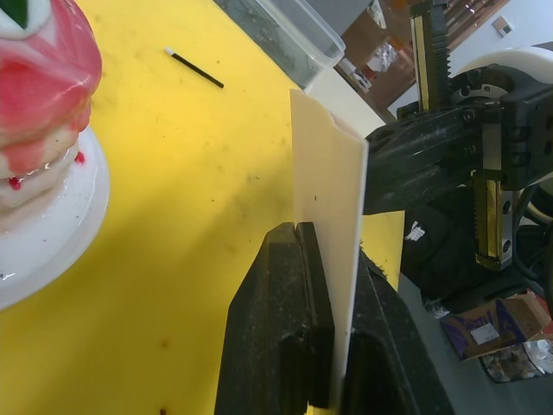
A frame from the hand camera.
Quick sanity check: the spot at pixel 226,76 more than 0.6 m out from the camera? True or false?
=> False
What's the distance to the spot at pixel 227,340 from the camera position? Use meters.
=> 0.060 m
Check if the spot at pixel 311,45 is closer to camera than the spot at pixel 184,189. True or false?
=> False
